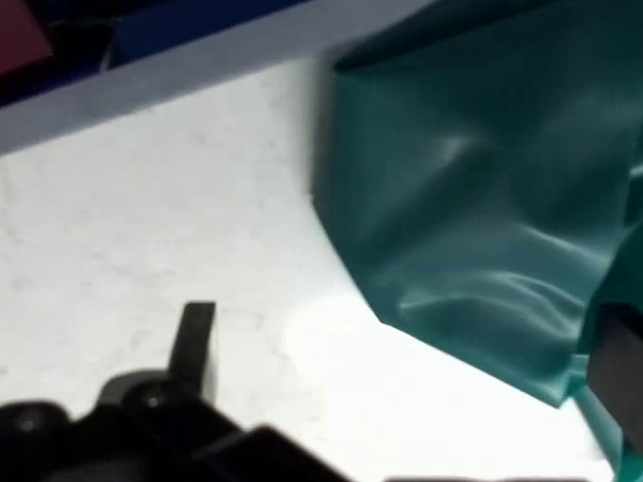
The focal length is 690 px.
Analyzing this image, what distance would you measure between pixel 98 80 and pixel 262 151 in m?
0.060

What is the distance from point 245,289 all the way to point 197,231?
1.05 inches

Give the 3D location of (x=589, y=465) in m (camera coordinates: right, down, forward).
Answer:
(0.106, 0.089, 0.284)

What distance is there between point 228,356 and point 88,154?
87mm

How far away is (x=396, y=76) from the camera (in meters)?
0.167

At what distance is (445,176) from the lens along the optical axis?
0.590ft

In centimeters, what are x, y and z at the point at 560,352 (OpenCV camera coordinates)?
(6.5, 3.1, 19.6)

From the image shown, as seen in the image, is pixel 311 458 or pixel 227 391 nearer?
pixel 311 458

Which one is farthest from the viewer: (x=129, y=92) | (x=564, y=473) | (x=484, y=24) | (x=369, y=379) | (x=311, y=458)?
(x=564, y=473)

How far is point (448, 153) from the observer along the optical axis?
17.7 centimetres

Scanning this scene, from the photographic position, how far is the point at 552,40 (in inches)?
6.32

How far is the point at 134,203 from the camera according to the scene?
201 mm

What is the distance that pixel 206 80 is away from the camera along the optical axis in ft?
0.597

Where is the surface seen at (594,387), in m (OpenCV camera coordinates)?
(0.062, 0.034, 0.164)

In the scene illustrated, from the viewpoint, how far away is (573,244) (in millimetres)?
176

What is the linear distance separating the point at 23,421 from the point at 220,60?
0.391 ft

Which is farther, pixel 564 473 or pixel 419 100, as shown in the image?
pixel 564 473

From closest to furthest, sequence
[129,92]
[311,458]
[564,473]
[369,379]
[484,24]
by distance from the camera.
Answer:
[311,458]
[484,24]
[129,92]
[369,379]
[564,473]

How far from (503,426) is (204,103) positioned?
0.169 meters

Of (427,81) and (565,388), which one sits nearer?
(427,81)

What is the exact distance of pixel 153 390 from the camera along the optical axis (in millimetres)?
113

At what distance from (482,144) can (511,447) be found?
0.489 ft

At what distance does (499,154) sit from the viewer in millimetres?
174
